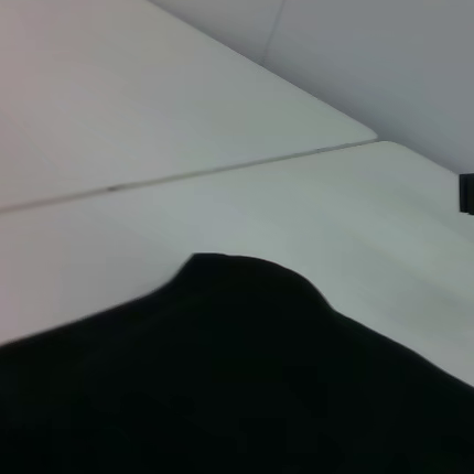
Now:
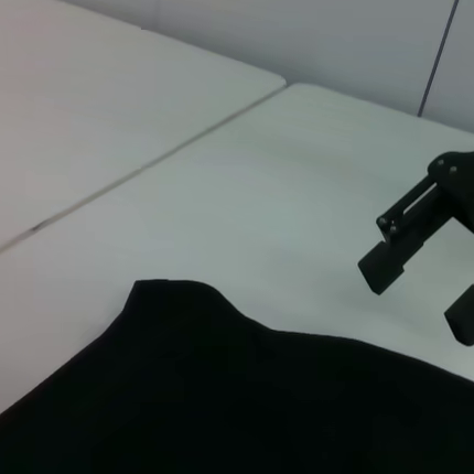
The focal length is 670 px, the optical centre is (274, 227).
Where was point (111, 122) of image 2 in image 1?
[204, 125]
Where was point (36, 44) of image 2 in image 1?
[151, 48]
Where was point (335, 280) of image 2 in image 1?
[397, 313]
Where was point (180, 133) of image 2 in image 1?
[267, 150]
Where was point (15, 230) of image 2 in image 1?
[93, 185]
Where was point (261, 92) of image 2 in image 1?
[352, 138]
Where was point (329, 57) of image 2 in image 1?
[425, 123]
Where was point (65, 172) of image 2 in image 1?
[151, 152]
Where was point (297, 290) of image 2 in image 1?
[355, 311]
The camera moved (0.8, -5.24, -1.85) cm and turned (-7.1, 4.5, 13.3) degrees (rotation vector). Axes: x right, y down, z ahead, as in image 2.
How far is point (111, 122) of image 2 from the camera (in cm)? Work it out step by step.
Same point in image 1: (204, 125)
Lens distortion: small
Without the rotation = (204, 125) rotated by (7.1, -4.5, -13.3) degrees = (116, 63)
Shift in y = 63 - 122 = -59 px
Pixels from centre = 63 - 227 = -164 px
Depth = (focal length · move down - pixels from centre · move ahead) / shift = (670 · (-5.24) - (-164) · (-1.85)) / (-59) = (-3510.8 - 303.4) / (-59) = -3814.2 / (-59) = 64.6 cm
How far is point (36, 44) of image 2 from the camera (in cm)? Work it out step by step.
Same point in image 1: (151, 48)
Lens distortion: small
Without the rotation = (151, 48) rotated by (7.1, -4.5, -13.3) degrees = (40, -6)
Shift in y = -6 - 44 = -50 px
Pixels from centre = -6 - 227 = -233 px
Depth = (focal length · move down - pixels from centre · move ahead) / shift = (670 · (-5.24) - (-233) · (-1.85)) / (-50) = (-3510.8 - 431.05) / (-50) = -3941.85 / (-50) = 78.8 cm
